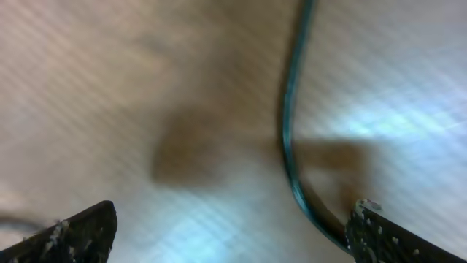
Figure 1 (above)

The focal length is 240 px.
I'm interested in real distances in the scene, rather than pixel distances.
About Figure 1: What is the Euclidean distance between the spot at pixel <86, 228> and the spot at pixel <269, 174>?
2.7 inches

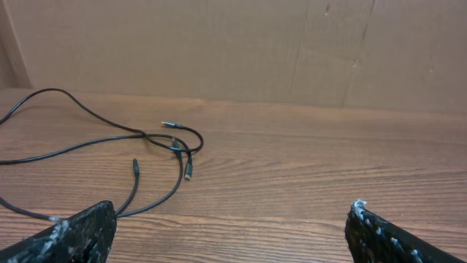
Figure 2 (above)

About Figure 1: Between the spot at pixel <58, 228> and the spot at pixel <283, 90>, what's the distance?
3.4 inches

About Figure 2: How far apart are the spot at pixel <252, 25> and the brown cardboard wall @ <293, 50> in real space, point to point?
4.5 inches

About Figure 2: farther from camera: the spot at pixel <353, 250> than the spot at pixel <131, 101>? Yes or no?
no

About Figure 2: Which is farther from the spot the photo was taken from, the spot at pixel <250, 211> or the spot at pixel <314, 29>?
the spot at pixel <314, 29>

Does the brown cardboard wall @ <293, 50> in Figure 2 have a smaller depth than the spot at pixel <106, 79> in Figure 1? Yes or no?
no

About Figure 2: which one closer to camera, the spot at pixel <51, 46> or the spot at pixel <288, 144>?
the spot at pixel <288, 144>

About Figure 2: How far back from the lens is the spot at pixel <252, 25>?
21.2 inches

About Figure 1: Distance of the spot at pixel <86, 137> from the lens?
4.6 inches

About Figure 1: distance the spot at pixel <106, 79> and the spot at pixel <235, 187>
3.0 inches

